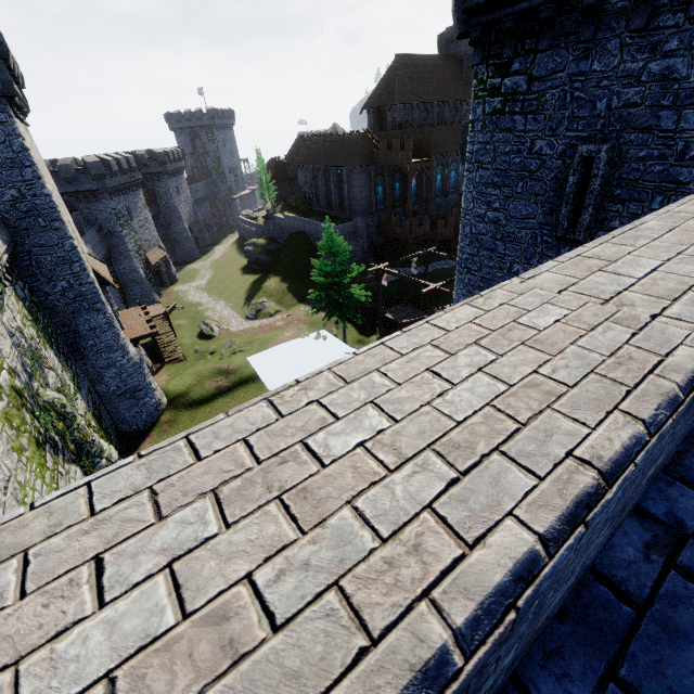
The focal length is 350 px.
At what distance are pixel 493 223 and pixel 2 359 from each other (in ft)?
57.0

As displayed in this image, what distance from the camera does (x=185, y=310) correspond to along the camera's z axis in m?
43.8

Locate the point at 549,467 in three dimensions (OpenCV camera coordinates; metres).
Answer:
(0.55, 0.33, 0.94)

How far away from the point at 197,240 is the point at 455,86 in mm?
50679

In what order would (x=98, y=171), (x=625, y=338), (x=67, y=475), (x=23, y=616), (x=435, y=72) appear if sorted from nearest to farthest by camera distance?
(x=23, y=616), (x=625, y=338), (x=67, y=475), (x=98, y=171), (x=435, y=72)

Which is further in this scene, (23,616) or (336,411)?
(336,411)

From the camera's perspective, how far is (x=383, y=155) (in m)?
39.7

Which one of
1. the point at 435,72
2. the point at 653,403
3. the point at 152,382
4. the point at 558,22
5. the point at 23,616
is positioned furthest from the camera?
the point at 435,72

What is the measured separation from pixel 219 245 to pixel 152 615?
246 feet

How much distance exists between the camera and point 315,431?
1120 millimetres

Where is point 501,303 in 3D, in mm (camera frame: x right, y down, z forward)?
(788, -224, 1770)

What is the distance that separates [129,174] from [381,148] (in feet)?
104

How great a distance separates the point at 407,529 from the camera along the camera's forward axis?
2.71 feet

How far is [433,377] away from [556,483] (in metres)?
0.52

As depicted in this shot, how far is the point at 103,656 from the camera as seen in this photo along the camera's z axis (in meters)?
0.67

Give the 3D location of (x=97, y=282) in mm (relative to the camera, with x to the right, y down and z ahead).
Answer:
(-16218, -4186, 22516)

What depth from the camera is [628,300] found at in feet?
5.55

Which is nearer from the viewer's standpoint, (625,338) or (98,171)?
(625,338)

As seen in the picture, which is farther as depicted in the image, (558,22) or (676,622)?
(558,22)

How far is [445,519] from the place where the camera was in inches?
33.0

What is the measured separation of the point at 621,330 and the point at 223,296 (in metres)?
49.2

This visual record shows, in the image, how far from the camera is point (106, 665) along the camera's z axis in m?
0.65

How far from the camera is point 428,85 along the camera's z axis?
46.9 m
